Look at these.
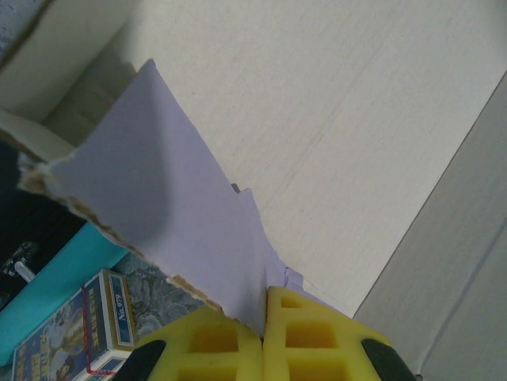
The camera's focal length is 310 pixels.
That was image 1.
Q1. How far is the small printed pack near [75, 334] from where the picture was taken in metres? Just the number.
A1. 0.188

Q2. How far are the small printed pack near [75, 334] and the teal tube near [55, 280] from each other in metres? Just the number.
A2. 0.044

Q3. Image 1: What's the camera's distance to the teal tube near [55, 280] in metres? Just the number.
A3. 0.211

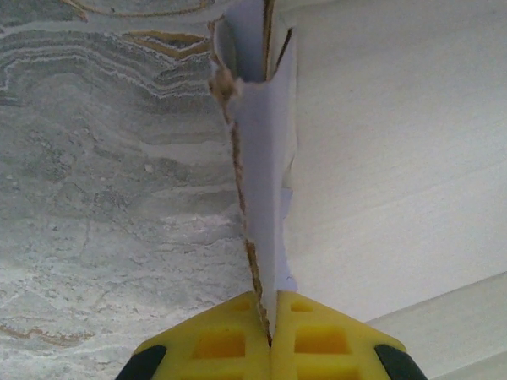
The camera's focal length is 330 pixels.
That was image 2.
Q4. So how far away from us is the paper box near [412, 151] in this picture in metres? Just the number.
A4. 0.123

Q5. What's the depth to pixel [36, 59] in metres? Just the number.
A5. 0.091

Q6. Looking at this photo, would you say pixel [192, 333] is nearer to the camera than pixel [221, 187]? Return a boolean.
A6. true

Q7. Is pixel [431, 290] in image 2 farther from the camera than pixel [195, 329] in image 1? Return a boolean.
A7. true

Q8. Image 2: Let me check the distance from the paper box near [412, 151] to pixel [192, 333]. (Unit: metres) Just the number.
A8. 0.101

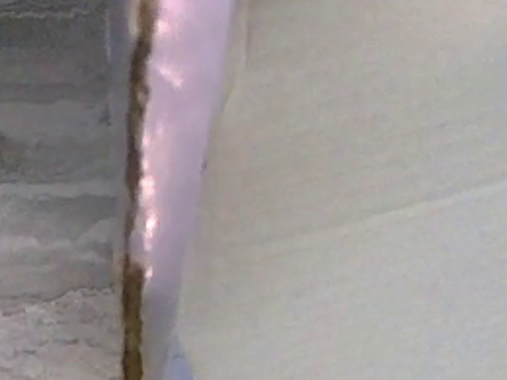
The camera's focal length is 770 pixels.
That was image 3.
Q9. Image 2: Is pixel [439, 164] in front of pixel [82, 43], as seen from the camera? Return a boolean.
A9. false

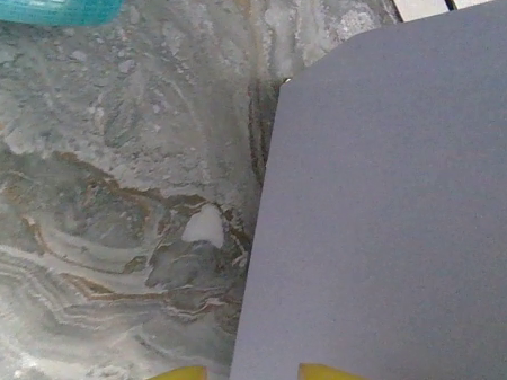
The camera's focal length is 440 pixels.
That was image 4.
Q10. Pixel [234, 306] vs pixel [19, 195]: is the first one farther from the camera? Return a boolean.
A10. true

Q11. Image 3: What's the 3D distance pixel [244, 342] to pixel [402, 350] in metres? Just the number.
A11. 0.033

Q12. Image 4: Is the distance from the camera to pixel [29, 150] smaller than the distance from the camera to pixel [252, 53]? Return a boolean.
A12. true

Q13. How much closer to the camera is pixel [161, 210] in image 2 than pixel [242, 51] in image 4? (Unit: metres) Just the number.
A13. 0.068

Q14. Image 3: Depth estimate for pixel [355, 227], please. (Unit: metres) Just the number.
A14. 0.138

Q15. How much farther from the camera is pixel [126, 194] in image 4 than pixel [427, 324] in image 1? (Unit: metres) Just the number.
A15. 0.057

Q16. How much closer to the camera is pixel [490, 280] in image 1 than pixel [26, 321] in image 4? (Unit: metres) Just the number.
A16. 0.040

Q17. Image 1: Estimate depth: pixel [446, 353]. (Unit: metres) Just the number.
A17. 0.100

